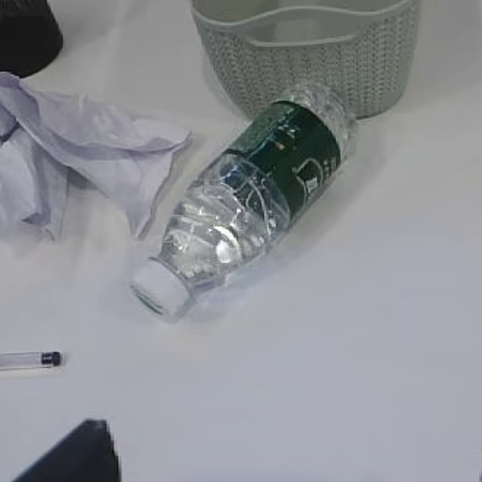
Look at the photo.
how far is it the basket at (279, 27) to the paper at (35, 136)
A. 16.7 cm
B. 28.6 cm
A
Along the viewing direction, how far away is the bottle at (247, 199)?
A. 41.3 cm
B. 116.3 cm
C. 69.3 cm
A
Planning a pinch grasp on the bottle at (247, 199): how wide is it?
A. 6.1 cm
B. 12.1 cm
C. 3.1 cm
A
Give the depth of the basket at (279, 27) relative to the camera.
A. 44.8 cm
B. 5.8 cm
C. 22.6 cm
D. 11.4 cm
A
